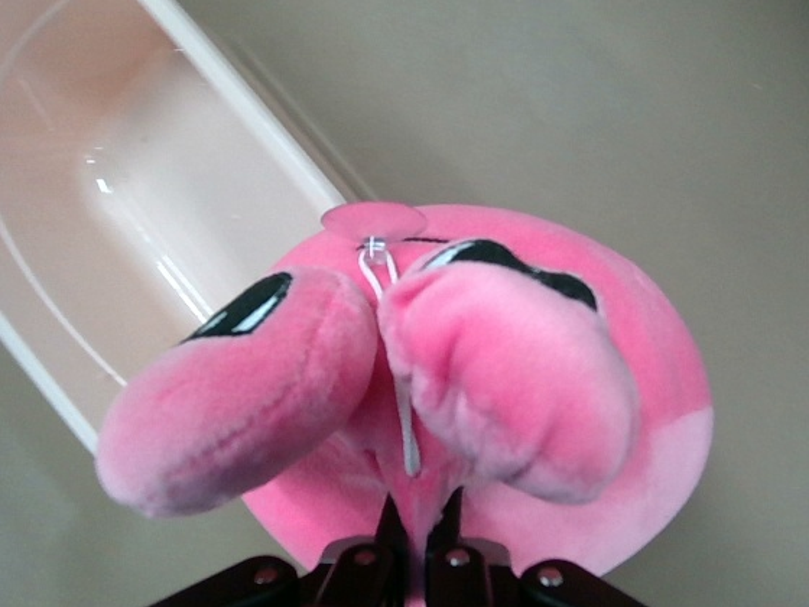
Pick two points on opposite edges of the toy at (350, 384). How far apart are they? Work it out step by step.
Physical size ≈ 15.7 cm
Edge pixels: (134, 379), (708, 393)
Size in the image = sqrt((708 - 134)^2 + (393 - 379)^2) = 574 px
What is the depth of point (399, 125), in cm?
43.8
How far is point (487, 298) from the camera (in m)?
0.120
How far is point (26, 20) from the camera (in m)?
0.408
